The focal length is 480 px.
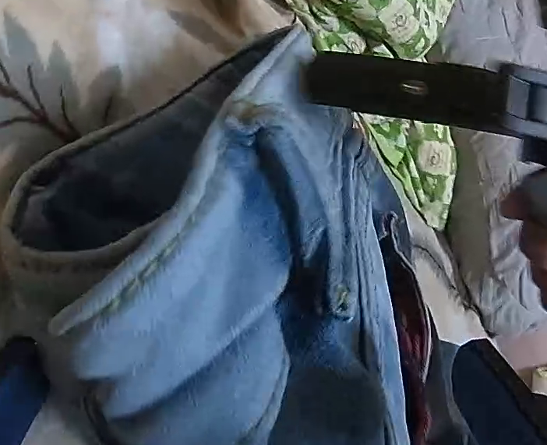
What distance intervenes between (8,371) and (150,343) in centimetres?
3.3

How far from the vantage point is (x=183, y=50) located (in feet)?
0.723

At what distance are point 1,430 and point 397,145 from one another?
529mm

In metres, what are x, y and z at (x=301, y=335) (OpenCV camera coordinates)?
(0.007, 0.028, 0.118)

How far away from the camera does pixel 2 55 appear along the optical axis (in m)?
0.121

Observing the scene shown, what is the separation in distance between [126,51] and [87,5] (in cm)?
2.5

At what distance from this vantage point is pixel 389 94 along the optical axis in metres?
0.154

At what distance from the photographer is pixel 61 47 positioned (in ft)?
0.466

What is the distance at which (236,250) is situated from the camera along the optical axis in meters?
0.106

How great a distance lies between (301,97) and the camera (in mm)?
159

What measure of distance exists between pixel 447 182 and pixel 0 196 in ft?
1.904

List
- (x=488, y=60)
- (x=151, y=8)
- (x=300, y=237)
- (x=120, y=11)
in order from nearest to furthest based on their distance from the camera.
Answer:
(x=300, y=237) < (x=120, y=11) < (x=151, y=8) < (x=488, y=60)

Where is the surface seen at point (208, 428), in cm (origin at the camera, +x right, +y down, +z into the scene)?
(-1.4, 4.7, 10.0)

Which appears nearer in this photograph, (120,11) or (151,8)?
(120,11)

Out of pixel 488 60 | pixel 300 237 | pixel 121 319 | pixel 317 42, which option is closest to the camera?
pixel 121 319

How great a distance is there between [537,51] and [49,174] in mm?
719

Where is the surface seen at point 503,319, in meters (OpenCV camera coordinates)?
(0.326, 0.138, 0.611)

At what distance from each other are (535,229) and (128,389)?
173 millimetres

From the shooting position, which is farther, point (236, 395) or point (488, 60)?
point (488, 60)

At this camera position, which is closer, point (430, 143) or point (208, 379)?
point (208, 379)

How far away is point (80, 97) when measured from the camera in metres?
0.144

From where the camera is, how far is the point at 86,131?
142 millimetres

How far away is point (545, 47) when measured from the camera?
622 millimetres
